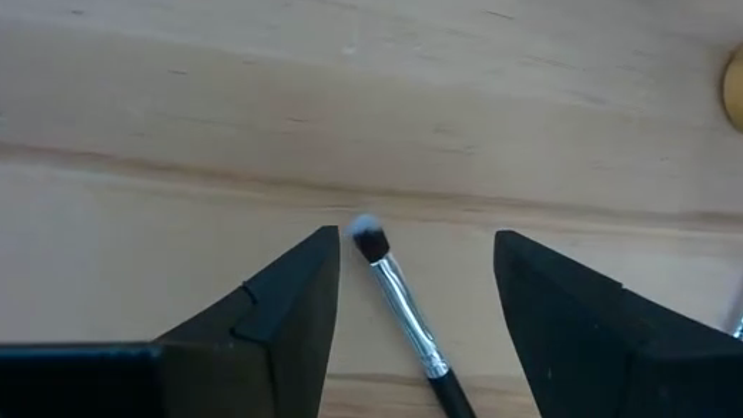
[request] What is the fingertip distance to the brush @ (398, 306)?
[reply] It's 3.2cm.
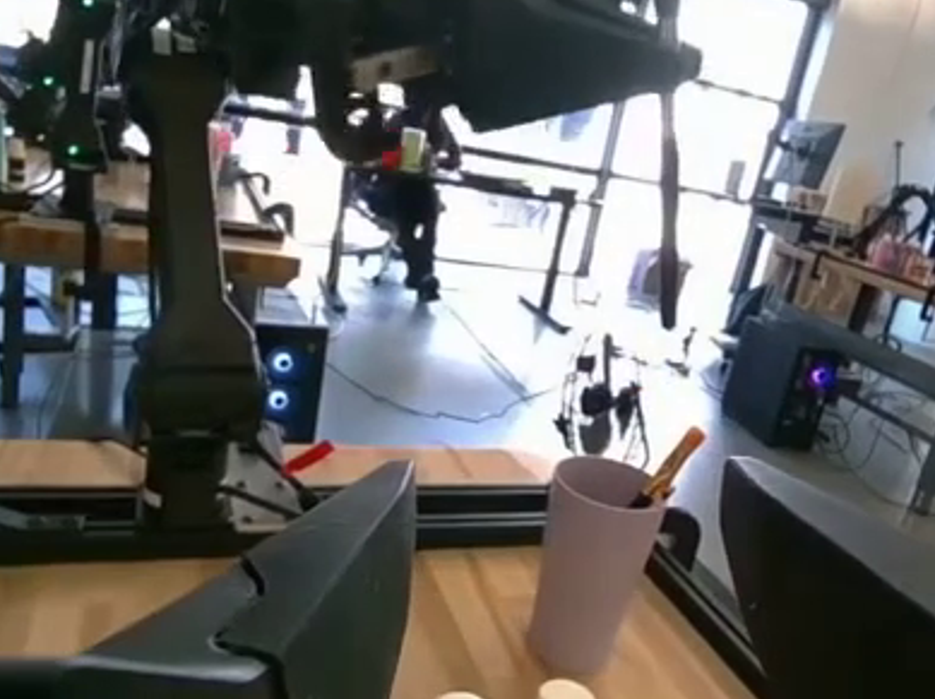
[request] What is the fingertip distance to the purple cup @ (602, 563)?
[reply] It's 40.6cm.
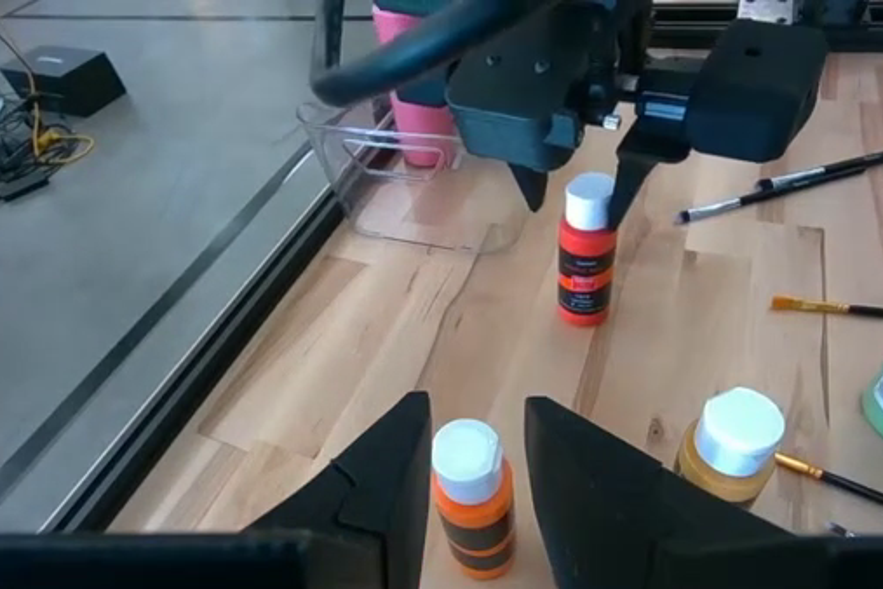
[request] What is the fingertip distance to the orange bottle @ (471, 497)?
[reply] It's 11.9cm.
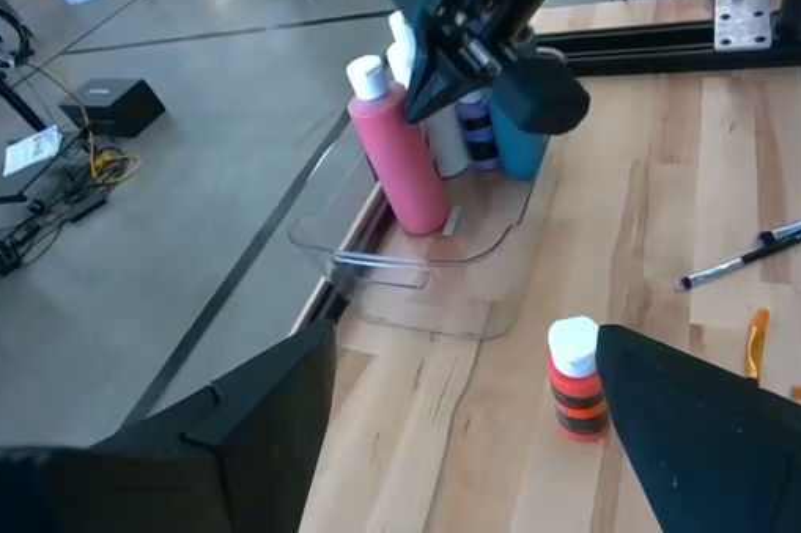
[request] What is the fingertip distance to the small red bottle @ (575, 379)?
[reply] It's 18.6cm.
